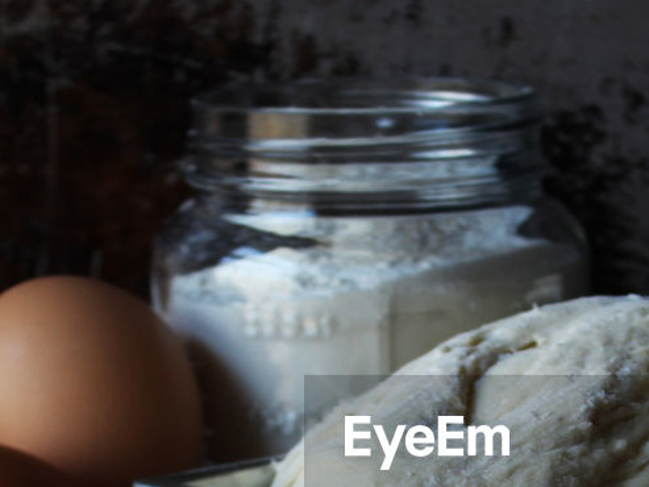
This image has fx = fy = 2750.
Q: For a two-finger grasp, how wide is the glass jar? In cm, please.
A: Looks like 9.3cm.
Q: what depth is the glass jar at
In cm, please.
A: Depth: 62.0cm.
Q: Estimate depth: the bread dough. In cm, please.
A: It's about 54.8cm away.
